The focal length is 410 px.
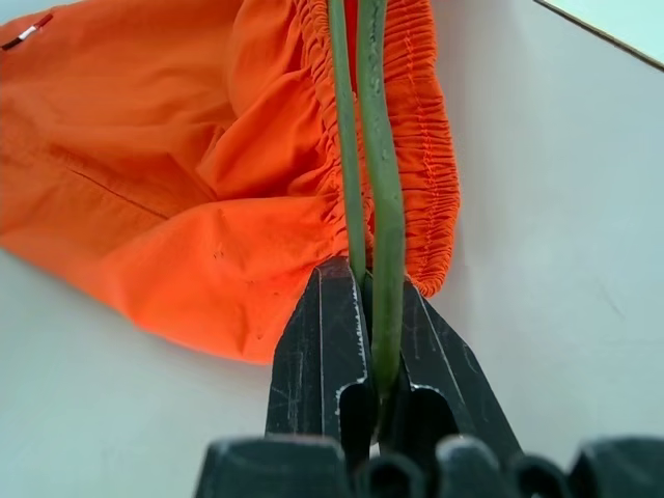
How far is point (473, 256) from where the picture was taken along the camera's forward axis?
0.592 ft

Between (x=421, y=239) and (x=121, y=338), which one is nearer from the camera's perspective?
(x=421, y=239)

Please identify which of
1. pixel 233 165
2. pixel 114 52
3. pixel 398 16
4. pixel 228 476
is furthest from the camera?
pixel 114 52

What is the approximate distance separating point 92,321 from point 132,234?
0.044 metres

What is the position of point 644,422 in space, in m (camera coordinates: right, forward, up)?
(0.113, 0.144, -0.063)

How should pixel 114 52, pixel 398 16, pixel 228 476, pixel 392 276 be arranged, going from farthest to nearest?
pixel 114 52
pixel 398 16
pixel 392 276
pixel 228 476

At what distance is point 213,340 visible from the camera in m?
0.132

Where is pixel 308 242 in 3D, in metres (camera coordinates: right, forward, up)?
(-0.005, 0.119, 0.001)

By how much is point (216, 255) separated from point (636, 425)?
15.8 centimetres

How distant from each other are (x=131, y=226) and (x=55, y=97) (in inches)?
4.46

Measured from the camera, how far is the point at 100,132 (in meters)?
0.199

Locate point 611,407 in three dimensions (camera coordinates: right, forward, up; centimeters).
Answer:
(10.4, 14.7, -5.9)

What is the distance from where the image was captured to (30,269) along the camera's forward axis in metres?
0.193

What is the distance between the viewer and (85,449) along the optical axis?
154 millimetres

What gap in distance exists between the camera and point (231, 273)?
0.427 feet

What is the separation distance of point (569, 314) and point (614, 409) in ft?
0.121

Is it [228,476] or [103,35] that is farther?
[103,35]

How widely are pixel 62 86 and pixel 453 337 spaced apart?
260 mm

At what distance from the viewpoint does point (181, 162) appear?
0.179m

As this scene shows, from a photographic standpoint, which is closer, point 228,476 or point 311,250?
point 228,476

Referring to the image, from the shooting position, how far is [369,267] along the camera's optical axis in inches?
3.12

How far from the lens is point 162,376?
16.3cm

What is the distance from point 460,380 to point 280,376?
0.087 feet
